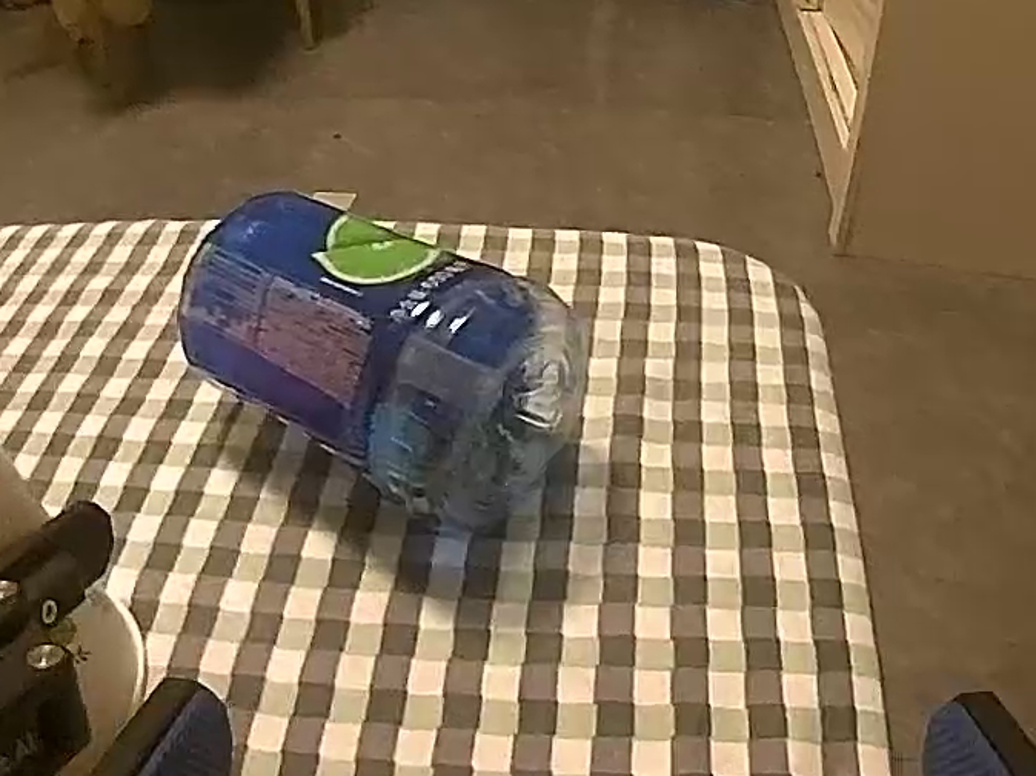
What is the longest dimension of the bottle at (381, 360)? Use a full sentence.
Measured along its longest side, the bottle at (381, 360) is about 0.122 m.

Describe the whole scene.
A plastic bottle with a blue label and a green lime slice design is over a surface covered in a brown, beige and white checkered cloth. Two dark-edged blue gripper fingers show at the bottom, with a black and white object at the lower left. Beyond the cloth is a plain brownish-grey floor, with a tan panel at the upper right.

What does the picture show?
A clear plastic bottle with a blue label lies tilted above a checkered cloth, seen from a gripper's camera.

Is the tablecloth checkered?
Yes, it's checkered.

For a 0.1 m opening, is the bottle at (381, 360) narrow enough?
Yes

